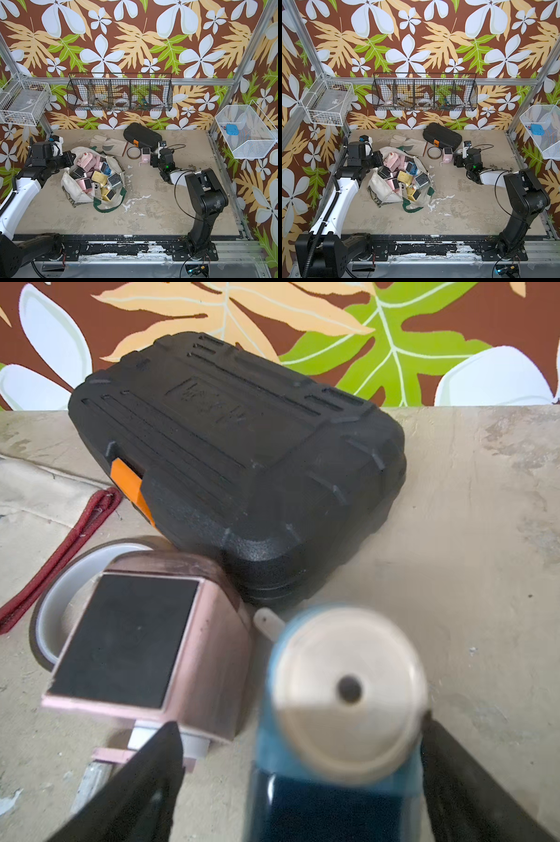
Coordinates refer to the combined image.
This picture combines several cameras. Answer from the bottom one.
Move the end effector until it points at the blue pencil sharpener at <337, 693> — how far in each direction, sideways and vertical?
right 0.011 m; up 0.013 m
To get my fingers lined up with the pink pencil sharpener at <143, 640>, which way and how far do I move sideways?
left 0.057 m
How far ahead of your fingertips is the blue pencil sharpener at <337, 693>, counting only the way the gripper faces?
about 0.005 m
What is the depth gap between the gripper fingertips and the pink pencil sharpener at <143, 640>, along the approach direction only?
about 0.026 m
